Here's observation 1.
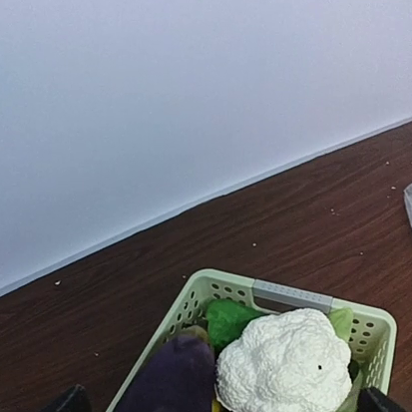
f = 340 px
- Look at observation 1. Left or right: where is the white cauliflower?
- right
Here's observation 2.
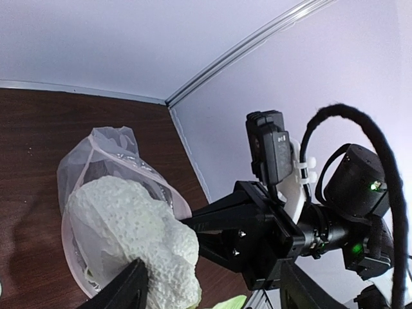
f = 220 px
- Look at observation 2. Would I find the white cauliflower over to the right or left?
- left
